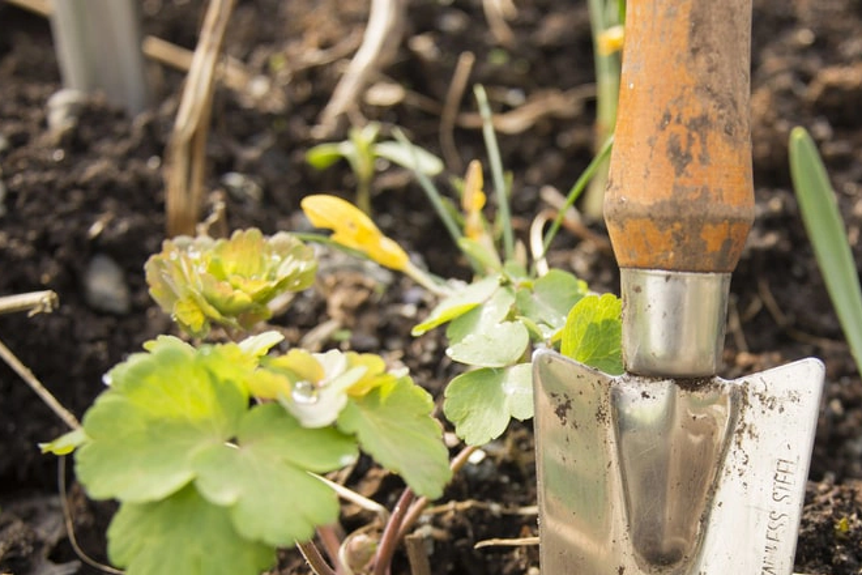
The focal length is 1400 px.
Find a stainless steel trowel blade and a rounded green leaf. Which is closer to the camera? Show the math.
Stainless steel trowel blade: at (671, 532), depth ≈ 36.8 cm
Rounded green leaf: at (184, 552), depth ≈ 30.3 cm
Depths: 30.3 < 36.8
Closer to the camera: rounded green leaf
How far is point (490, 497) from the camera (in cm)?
42.8
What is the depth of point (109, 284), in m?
0.47
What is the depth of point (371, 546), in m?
0.39
